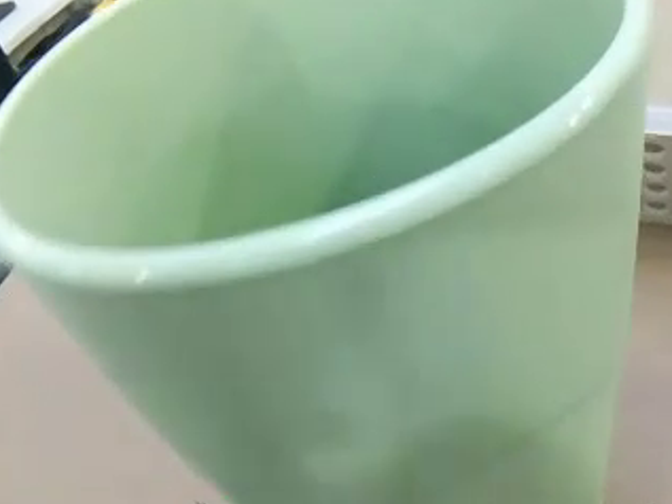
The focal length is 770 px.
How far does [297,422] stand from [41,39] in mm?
1006

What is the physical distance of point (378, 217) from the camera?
0.063m

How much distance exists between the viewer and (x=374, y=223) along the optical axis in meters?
0.063

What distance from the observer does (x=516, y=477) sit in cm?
9.8

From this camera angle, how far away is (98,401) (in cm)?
28.2

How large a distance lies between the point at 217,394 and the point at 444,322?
25mm

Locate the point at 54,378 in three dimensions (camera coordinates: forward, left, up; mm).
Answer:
(299, 116, -50)

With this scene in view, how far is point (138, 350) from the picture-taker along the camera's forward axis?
0.254ft

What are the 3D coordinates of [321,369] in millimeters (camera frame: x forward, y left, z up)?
(75, 2, -12)

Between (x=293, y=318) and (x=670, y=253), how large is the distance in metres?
0.222

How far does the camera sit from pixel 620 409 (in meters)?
0.216

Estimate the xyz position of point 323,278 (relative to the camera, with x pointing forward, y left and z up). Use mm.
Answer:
(66, 1, -2)

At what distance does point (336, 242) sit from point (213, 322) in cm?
1.5

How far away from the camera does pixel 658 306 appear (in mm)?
240

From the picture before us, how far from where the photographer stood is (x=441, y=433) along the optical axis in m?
0.086

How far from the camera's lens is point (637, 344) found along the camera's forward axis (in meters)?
0.231

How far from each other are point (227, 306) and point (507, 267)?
2.7cm
